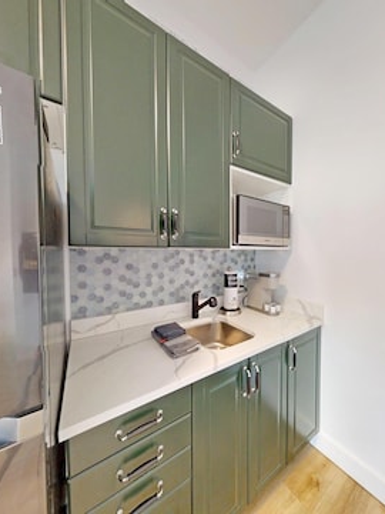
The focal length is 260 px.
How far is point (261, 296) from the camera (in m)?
1.81
